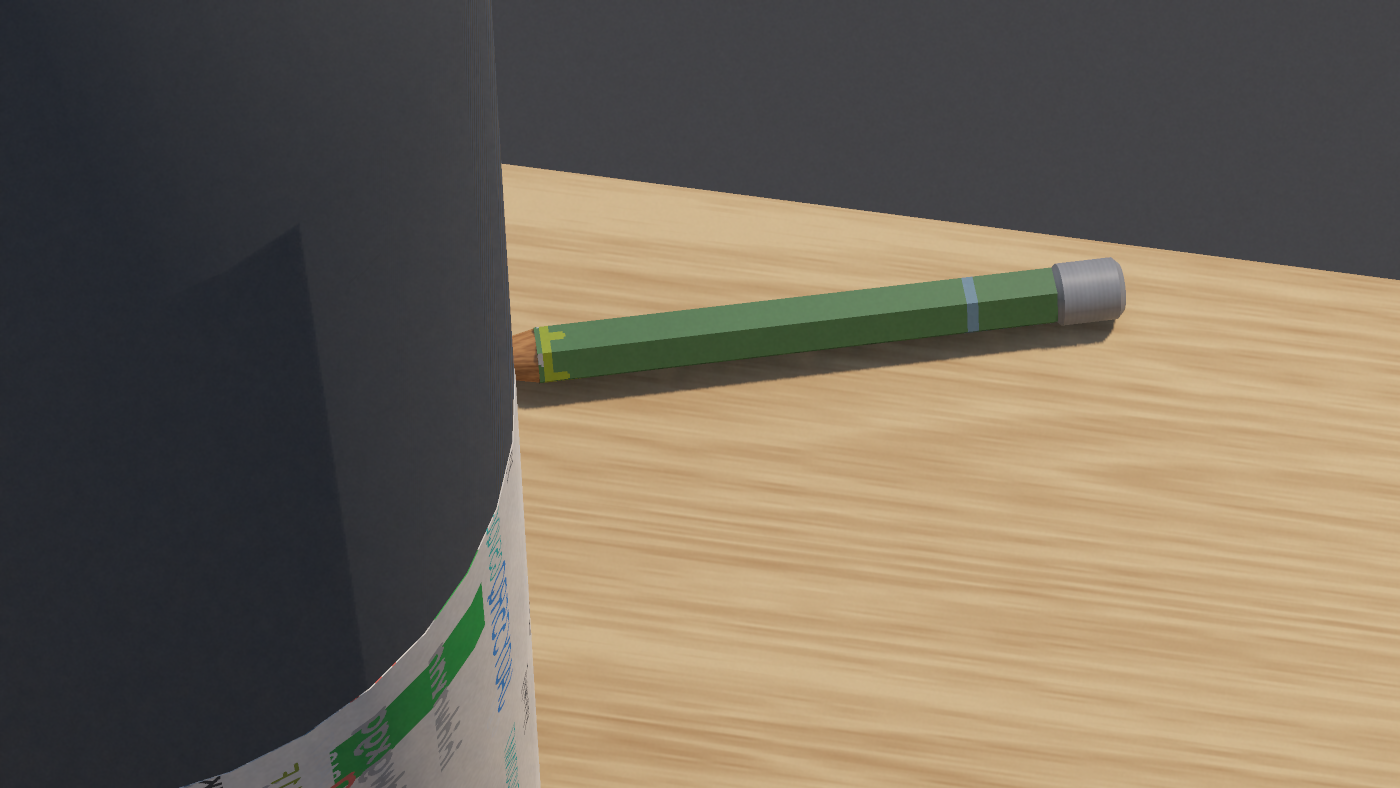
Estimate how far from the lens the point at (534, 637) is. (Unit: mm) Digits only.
517
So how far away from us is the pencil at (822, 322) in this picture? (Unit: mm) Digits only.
536
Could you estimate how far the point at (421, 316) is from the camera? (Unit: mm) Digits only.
302
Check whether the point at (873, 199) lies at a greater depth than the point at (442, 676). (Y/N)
Y
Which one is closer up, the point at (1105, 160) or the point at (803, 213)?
point at (803, 213)
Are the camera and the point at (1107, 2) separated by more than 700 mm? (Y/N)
Y
